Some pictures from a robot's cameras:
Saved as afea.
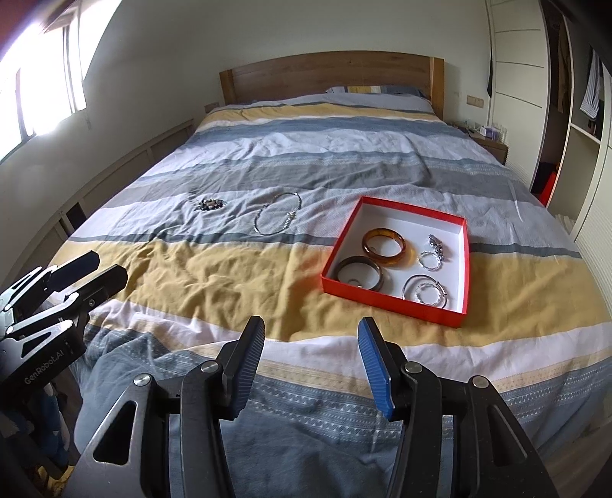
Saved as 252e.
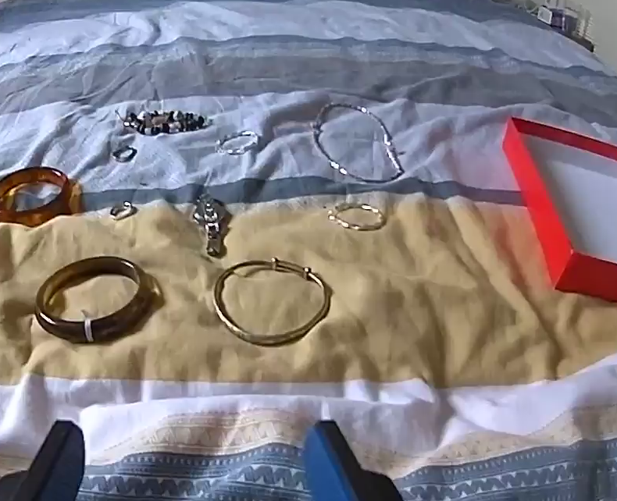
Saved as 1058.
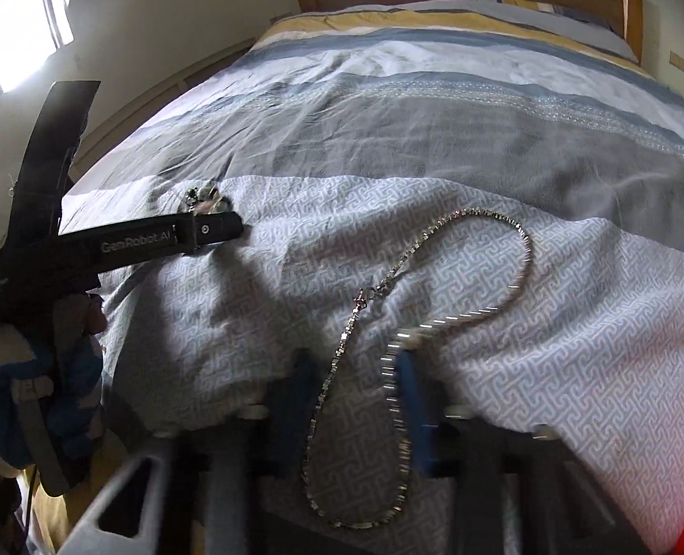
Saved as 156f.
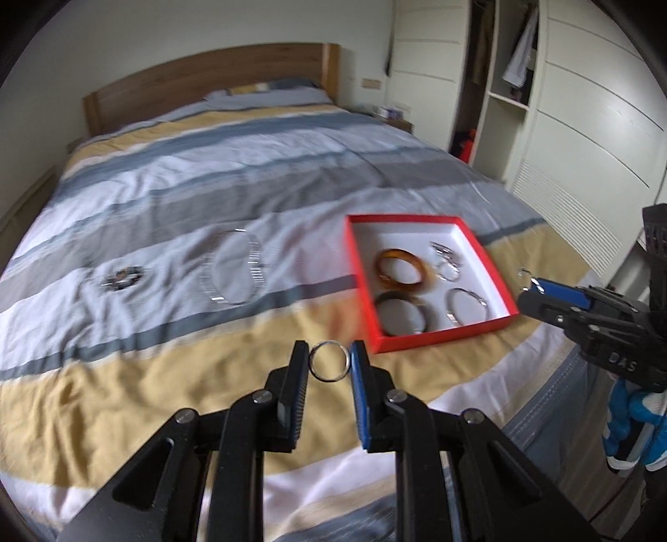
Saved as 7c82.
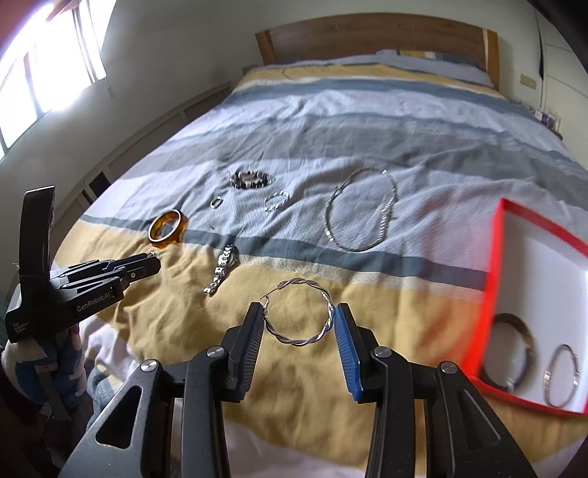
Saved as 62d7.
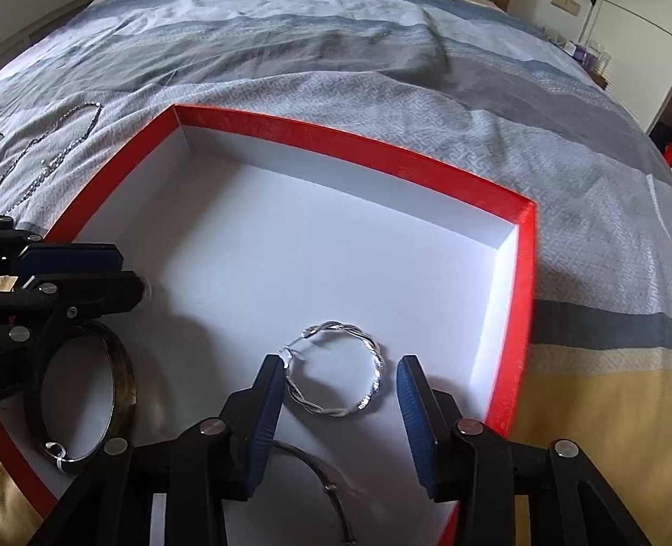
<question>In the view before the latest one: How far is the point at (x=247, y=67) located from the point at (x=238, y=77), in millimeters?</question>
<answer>That's roughly 155 mm.</answer>
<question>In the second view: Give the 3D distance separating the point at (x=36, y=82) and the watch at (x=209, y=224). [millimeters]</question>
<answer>Roughly 436 mm.</answer>
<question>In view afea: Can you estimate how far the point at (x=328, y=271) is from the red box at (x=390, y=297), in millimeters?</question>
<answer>Around 100 mm, point to point.</answer>
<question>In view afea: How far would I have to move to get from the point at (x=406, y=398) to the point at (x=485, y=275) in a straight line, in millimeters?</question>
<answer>Somewhere around 351 mm.</answer>
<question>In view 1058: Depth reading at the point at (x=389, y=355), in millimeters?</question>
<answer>110 mm or so.</answer>
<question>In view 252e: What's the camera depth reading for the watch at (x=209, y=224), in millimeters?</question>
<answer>348 mm from the camera.</answer>
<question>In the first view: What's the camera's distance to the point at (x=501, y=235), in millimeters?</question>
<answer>The camera is 357 mm from the point at (x=501, y=235).</answer>
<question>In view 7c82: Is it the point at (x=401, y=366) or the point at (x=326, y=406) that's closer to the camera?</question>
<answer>The closer one is the point at (x=401, y=366).</answer>
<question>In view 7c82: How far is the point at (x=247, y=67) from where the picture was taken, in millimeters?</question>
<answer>It's roughly 1509 mm from the lens.</answer>
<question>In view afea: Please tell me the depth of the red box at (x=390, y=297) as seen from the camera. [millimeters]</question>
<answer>Roughly 281 mm.</answer>
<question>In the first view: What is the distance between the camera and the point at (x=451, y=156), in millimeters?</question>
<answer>Approximately 655 mm.</answer>
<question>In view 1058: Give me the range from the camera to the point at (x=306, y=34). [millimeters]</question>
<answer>Close to 834 mm.</answer>
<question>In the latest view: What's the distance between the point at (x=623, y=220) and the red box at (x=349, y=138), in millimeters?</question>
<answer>About 217 mm apart.</answer>
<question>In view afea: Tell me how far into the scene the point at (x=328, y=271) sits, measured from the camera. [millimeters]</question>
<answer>Its depth is about 340 mm.</answer>
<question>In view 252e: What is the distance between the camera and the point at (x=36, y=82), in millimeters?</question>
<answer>Close to 570 mm.</answer>
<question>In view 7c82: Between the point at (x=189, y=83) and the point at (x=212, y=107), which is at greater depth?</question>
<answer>The more distant is the point at (x=212, y=107).</answer>
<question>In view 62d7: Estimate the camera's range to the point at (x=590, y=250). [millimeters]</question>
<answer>Roughly 162 mm.</answer>
